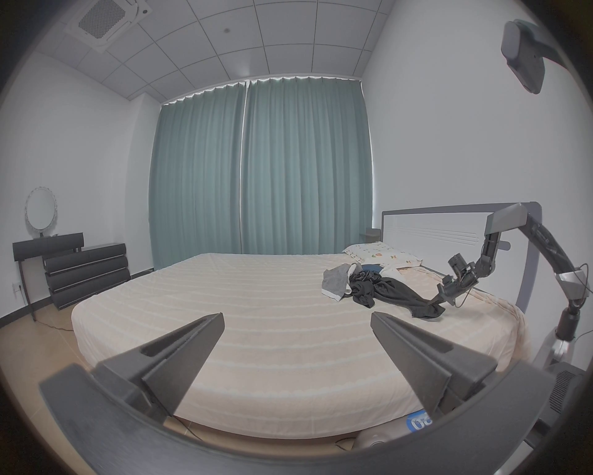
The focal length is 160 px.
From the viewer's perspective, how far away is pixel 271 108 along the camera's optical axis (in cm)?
180.8

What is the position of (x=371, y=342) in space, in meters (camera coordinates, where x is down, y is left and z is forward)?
(0.317, -0.227, 0.404)

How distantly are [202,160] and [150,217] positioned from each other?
1.27 m

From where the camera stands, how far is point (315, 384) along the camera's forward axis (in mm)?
281

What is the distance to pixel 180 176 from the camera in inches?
76.08

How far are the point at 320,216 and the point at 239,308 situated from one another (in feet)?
5.12

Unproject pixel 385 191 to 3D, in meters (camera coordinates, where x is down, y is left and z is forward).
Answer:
(-0.503, -0.984, 1.596)

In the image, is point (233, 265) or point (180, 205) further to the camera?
point (180, 205)

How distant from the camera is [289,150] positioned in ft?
6.17

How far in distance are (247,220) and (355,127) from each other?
1.91m

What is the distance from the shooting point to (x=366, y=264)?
36.44 inches

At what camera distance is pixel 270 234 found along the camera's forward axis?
6.589 feet

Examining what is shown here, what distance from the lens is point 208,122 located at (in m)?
1.83

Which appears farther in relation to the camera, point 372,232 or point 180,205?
point 180,205

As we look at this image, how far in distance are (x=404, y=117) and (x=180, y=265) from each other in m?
2.37

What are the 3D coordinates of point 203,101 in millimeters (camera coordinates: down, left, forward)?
(-2102, 1420, 1789)

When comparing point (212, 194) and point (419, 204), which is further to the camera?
point (212, 194)

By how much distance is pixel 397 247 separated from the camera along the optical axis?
4.402 feet

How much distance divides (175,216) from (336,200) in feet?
7.44

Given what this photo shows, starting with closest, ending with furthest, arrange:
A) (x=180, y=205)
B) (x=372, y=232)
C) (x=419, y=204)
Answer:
1. (x=419, y=204)
2. (x=372, y=232)
3. (x=180, y=205)

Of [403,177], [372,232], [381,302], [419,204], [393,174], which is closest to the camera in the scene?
[381,302]

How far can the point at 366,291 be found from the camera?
26.89 inches

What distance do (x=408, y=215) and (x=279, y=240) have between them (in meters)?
1.44
